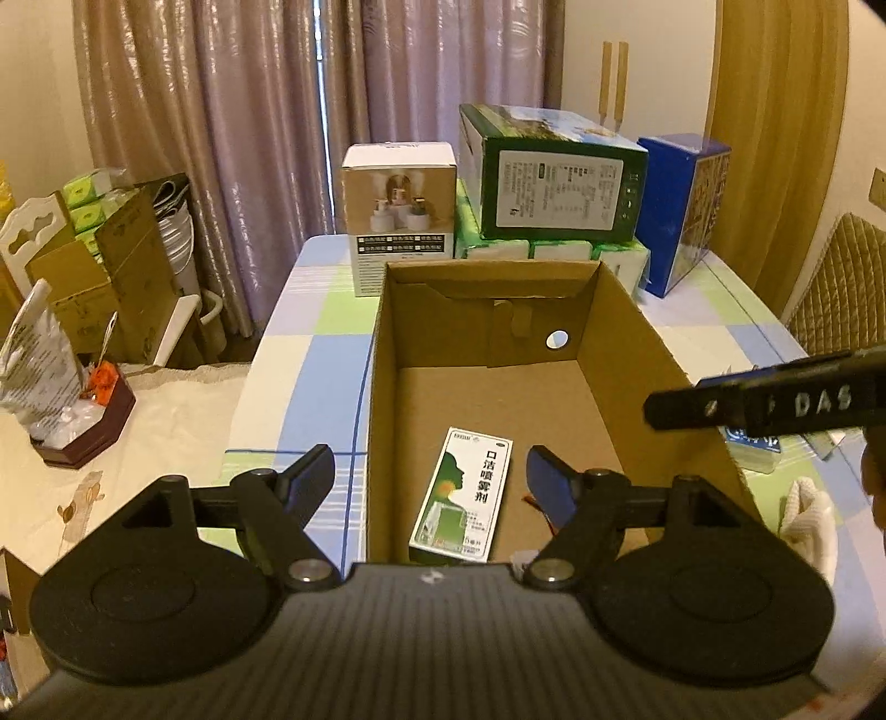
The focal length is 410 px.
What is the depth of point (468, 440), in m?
0.336
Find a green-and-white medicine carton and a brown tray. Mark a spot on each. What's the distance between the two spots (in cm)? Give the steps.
Green-and-white medicine carton: pixel (463, 496), depth ≈ 29.4 cm
Brown tray: pixel (83, 421), depth ≈ 63.2 cm
Offset in the image plane ≈ 76.2 cm
Depth offset = 63.2 - 29.4 = 33.8 cm
Straight-line distance = sqrt(offset in the image plane^2 + depth offset^2) = sqrt(76.2^2 + 33.8^2) = 83.4 cm
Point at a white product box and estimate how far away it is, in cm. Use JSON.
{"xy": [399, 211], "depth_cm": 47.6}
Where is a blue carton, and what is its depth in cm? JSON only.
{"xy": [684, 211], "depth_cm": 46.7}
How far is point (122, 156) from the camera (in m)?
1.194
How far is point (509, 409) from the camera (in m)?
0.405
